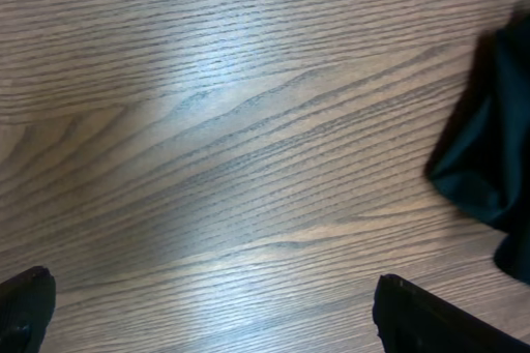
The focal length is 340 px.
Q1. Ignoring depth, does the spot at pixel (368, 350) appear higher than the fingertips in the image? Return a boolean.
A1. False.

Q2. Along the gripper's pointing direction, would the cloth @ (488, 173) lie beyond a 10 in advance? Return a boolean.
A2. false

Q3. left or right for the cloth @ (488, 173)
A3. Should be right.

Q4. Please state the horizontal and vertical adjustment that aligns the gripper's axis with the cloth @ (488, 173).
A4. Move the gripper 8.4 in to the right and 1.8 in down.

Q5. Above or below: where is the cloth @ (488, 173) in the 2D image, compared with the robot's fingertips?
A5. The cloth @ (488, 173) appears above the robot's fingertips in the 2D image.

